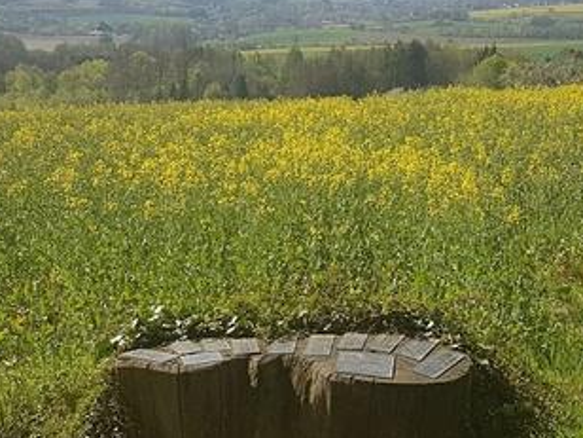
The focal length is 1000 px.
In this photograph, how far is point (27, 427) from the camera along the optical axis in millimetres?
6181

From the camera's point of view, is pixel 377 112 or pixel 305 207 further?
pixel 377 112

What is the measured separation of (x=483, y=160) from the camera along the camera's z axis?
14.4 m

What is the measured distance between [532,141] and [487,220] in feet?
19.5

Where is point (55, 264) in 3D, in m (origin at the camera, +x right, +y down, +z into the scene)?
(-2.20, 0.43, 9.52)

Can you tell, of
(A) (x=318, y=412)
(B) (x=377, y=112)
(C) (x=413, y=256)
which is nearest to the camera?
(A) (x=318, y=412)

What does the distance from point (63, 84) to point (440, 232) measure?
41.5 metres

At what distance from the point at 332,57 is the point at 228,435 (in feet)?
140

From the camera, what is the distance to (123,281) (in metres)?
8.48

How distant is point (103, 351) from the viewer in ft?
14.7

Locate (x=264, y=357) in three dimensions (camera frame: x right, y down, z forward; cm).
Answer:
(-10, 53, 384)

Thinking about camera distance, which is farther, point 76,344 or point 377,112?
point 377,112

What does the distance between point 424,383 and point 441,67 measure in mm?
44423

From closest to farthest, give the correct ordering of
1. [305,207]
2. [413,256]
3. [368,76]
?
[413,256] < [305,207] < [368,76]

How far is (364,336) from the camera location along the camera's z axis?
4.04 metres

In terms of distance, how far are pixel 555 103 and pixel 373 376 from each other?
1837cm

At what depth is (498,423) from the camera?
12.9 ft

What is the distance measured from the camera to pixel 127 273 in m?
8.85

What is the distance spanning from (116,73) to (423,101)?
33.1 meters

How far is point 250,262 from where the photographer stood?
910 centimetres

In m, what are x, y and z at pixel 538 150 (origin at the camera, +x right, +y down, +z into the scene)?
(3.78, -1.04, 15.20)

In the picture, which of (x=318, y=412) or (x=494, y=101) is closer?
(x=318, y=412)

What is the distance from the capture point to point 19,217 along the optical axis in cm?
1163
